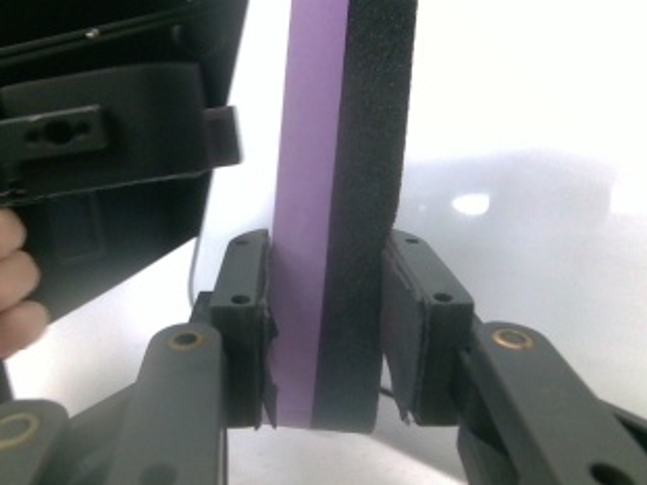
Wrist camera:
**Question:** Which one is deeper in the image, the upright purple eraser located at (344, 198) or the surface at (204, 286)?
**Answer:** surface at (204, 286)

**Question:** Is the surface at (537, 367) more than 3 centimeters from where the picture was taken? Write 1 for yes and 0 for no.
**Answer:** 1

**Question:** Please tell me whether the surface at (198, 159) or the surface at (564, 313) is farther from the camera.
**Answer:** surface at (564, 313)

